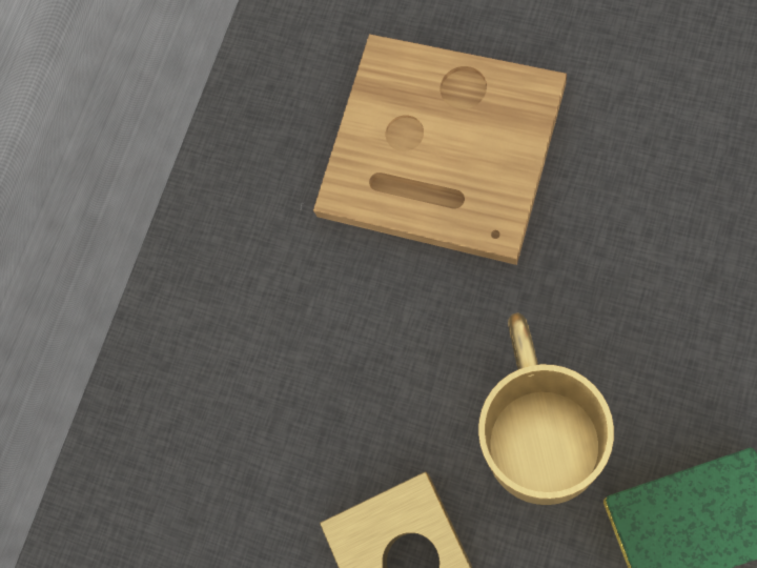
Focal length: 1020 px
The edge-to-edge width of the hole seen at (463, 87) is 1.2 inches.
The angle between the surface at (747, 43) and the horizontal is 0 deg.
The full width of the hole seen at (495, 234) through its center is 0.2 inches.
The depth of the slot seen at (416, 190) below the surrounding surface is 0.4 inches.
